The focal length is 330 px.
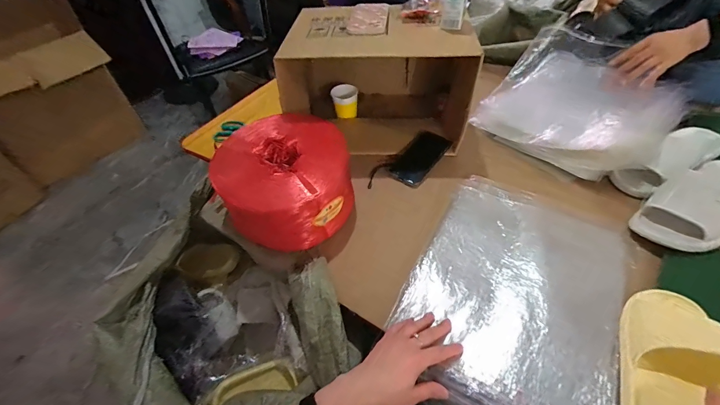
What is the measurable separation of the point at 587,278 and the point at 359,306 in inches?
15.53

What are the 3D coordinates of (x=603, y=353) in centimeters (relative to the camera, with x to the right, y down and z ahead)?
(34.3, 21.3, 46.1)

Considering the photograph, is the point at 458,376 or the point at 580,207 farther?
the point at 580,207

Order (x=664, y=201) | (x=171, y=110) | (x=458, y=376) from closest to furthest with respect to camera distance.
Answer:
(x=458, y=376)
(x=664, y=201)
(x=171, y=110)

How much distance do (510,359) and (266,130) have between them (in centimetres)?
59.2

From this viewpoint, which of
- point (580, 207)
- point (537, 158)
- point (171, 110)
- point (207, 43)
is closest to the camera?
point (580, 207)

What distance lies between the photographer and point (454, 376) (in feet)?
1.523

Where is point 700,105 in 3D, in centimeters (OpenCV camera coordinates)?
(94.5, -27.0, 90.9)

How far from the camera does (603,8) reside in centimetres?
87.8

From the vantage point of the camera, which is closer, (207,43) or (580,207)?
(580,207)

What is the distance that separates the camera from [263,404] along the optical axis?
0.541m

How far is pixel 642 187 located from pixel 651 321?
36.5cm

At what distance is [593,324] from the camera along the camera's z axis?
1.612 feet

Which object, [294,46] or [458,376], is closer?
[458,376]

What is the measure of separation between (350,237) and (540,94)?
617 mm

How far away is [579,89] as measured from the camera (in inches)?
31.89

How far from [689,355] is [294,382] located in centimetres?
57.2

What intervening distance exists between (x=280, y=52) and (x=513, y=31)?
1.152 meters

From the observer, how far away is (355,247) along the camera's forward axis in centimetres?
64.3

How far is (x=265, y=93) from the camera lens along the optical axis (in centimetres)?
111.4

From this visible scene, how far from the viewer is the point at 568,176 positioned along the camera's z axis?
0.724m

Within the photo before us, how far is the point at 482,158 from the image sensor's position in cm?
77.5

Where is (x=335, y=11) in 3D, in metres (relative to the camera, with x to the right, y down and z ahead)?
(-0.058, -0.464, 0.795)
